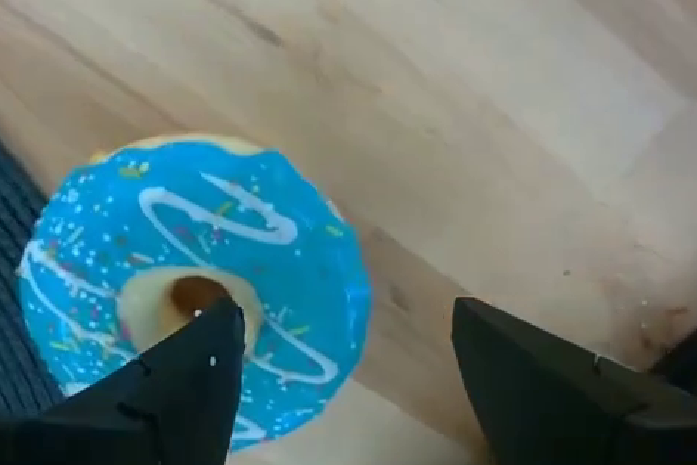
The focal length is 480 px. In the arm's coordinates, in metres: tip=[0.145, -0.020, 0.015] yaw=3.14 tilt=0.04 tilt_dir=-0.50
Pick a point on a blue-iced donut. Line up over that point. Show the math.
Blue-iced donut: pixel (192, 201)
Where the gripper would land: (348, 312)
Offset right in the image ≈ -0.033 m
Offset up in the image ≈ 0.026 m
Image right, in the arm's axes = (cos(yaw), sin(yaw)) = (cos(3.14), sin(3.14)) = (-1.000, 0.002)
Image up, in the arm's axes = (-sin(yaw), cos(yaw)) = (-0.002, -1.000)
Move = offset right × image right + offset up × image up = -0.033 × (-1.000, 0.002) + 0.026 × (-0.002, -1.000) = (0.033, -0.026) m
New position = tip + move = (0.145, -0.020) + (0.033, -0.026) = (0.178, -0.046) m
Distance to move = √(0.033² + (-0.026)²) = 0.042 m
Lined up already (within 0.02 m)? 0.042 ≥ 0.02, so no
